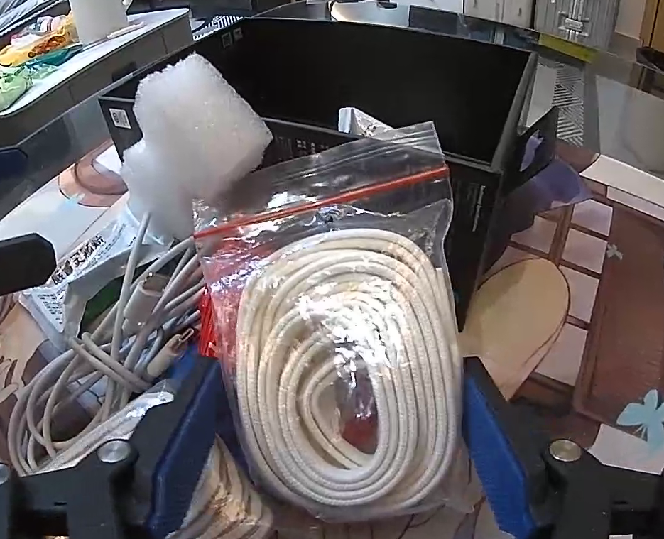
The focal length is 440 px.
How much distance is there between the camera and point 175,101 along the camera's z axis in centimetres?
10.7

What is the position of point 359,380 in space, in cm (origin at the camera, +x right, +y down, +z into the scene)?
(0.7, 2.8, 10.7)

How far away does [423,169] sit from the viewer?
115 millimetres

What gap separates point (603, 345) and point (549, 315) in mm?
27

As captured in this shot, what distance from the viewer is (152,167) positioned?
0.427 feet

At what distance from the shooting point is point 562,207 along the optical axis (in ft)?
0.685

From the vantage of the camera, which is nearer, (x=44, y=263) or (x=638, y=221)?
(x=44, y=263)

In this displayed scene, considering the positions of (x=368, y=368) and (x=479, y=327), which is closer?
(x=368, y=368)

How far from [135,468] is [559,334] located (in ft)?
0.511

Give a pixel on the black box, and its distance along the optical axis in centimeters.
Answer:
(375,86), 23.2 centimeters

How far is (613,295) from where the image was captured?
16.7 cm

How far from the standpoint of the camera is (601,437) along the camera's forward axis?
0.126m

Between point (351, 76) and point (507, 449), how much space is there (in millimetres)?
216

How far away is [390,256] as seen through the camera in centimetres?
11.3

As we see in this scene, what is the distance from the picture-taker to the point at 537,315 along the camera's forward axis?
0.165m

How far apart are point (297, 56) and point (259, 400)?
20.9 centimetres

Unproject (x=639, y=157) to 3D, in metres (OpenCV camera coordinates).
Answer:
(0.230, -0.083, 0.260)

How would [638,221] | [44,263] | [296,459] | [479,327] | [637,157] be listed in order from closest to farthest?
[296,459] < [44,263] < [479,327] < [638,221] < [637,157]
